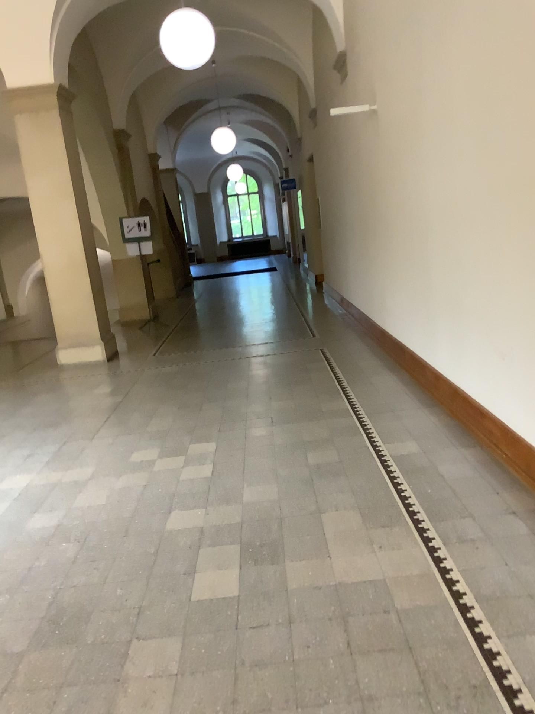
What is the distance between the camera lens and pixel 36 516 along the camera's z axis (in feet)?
10.9

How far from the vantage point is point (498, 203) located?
120 inches

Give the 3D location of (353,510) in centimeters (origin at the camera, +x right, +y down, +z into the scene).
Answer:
(44, 82, 300)

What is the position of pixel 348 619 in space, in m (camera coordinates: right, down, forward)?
(0.30, 1.00, 2.19)

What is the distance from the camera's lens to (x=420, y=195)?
4.30 meters

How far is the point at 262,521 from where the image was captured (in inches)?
118

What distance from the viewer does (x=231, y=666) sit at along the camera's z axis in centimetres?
203

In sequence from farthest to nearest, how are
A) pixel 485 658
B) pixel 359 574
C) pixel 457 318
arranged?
pixel 457 318 → pixel 359 574 → pixel 485 658

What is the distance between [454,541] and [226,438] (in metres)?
1.97

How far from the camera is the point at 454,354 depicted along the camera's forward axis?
4000 mm

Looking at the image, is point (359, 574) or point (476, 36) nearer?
point (359, 574)

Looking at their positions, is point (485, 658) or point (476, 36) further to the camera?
point (476, 36)

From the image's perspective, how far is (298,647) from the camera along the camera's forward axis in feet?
6.83

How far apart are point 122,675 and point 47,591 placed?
719 mm

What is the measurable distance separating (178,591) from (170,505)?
0.83m

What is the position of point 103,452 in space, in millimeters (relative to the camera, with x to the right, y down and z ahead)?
(-1150, 723, 4168)

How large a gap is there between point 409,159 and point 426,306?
1.13m

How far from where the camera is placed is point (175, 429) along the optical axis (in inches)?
176

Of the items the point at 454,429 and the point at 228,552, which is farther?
the point at 454,429

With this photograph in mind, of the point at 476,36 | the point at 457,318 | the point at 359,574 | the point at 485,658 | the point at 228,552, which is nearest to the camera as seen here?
the point at 485,658

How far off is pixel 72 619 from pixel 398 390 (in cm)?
318

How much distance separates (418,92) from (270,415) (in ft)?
8.42

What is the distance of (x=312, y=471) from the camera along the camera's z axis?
3.52 meters
